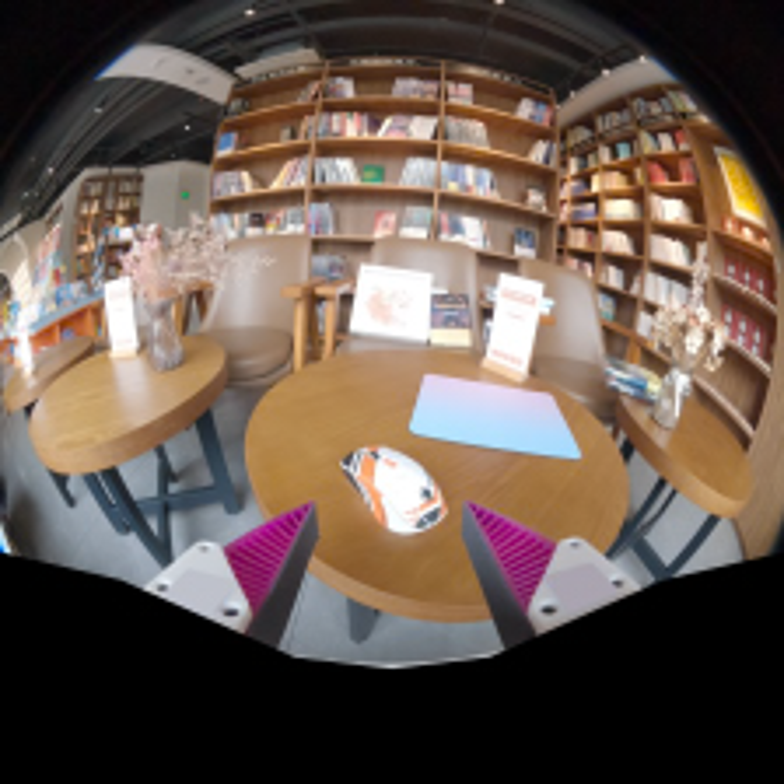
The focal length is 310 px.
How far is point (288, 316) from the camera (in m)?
1.19
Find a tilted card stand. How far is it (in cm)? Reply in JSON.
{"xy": [516, 327], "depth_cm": 59.5}
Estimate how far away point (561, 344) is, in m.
1.18
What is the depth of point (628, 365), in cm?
67.5
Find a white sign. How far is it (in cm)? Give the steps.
Location: (393, 306)
Edge pixels: (356, 299), (429, 307)
Size in the image = sqrt((429 - 356)**2 + (307 - 299)**2) = 73 px
Actual size ~ 27.5 cm
Distance = focal length * actual size / size in the image = 310 * 27.5 / 73 = 116.8 cm
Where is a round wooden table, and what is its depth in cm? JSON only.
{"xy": [309, 428], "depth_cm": 40.1}
